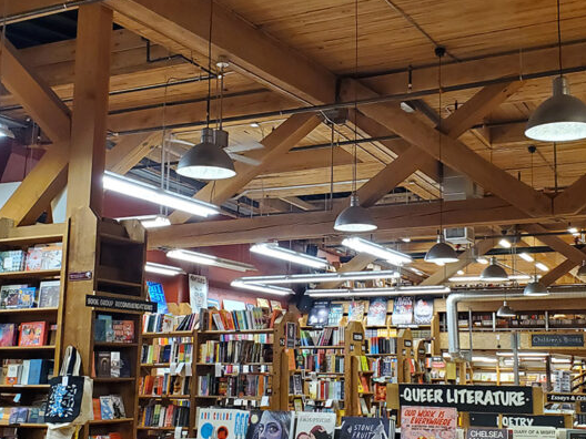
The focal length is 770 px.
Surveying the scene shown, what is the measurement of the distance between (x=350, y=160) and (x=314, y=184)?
6.46 feet

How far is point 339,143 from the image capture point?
1027 centimetres

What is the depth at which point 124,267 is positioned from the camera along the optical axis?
7247mm

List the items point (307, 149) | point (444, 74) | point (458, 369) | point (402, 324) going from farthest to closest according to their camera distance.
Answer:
point (402, 324)
point (458, 369)
point (307, 149)
point (444, 74)

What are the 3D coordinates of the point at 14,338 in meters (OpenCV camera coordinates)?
(-2.57, 1.11, 7.18)

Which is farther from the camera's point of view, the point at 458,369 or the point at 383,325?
the point at 383,325

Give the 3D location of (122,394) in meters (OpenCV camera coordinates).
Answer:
(-1.58, 1.63, 7.13)

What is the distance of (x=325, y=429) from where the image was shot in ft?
13.7

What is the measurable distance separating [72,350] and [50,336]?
0.61 metres

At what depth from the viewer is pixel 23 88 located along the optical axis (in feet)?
24.9

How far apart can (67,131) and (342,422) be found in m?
4.44

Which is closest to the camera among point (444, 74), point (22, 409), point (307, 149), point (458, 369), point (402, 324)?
point (22, 409)

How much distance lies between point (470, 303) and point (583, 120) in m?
13.5

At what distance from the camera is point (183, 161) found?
6090 millimetres

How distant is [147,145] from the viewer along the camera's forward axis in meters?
10.6

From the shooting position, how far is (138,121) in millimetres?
10195

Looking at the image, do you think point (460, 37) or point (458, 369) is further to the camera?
point (458, 369)

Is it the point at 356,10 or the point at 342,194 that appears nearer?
the point at 356,10

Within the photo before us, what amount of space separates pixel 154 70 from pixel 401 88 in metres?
2.72

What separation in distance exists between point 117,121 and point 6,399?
430 centimetres

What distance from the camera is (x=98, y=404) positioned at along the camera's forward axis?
6.77 m

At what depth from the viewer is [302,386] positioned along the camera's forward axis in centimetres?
1238

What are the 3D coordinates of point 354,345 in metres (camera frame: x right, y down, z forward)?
(0.97, 1.98, 11.92)
